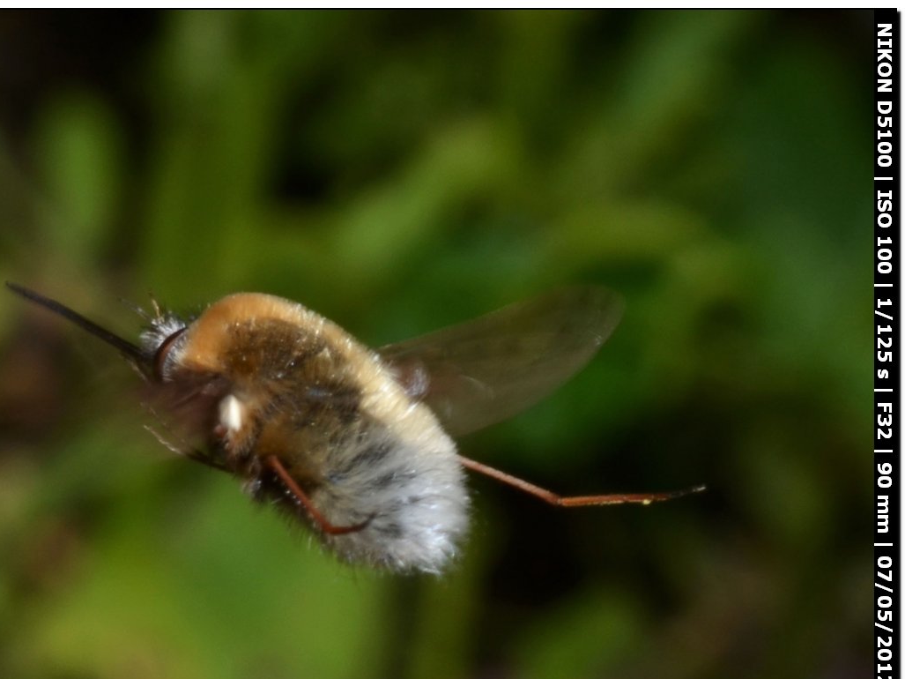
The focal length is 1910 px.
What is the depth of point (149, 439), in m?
0.050
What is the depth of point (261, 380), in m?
0.050
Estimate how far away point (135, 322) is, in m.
0.052
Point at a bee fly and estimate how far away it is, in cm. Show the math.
Location: (358, 410)
Edges: (7, 282), (698, 489)
Apparent size = √((698 − 7)² + (489 − 282)²) = 721 px
Physical size ≈ 1.9 cm
Depth = focal length × physical size / apparent size = 1910 × 1.9 / 721 = 5.0 cm
